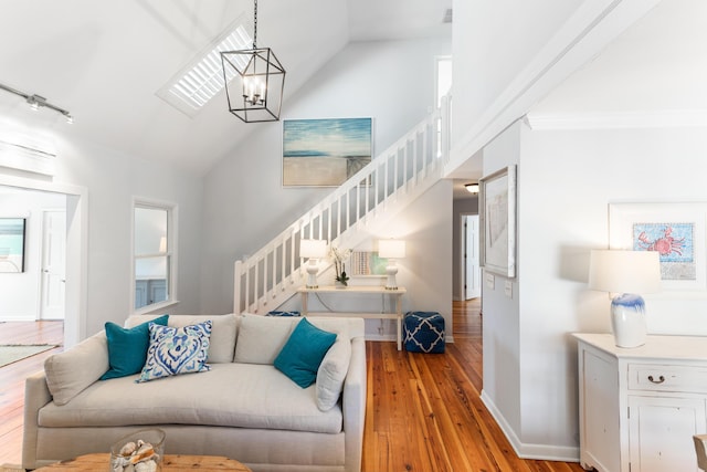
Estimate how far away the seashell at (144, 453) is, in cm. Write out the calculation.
Opposite edges: (130, 459), (154, 450)
True span ≈ 9.4 cm
Span in pixels = √((154 - 130)² + (459 - 450)²) = 26 px
Focal length ≈ 330 px
Distance = focal length · true span / span in pixels = 330 · 9.4 / 26 = 119.3 cm
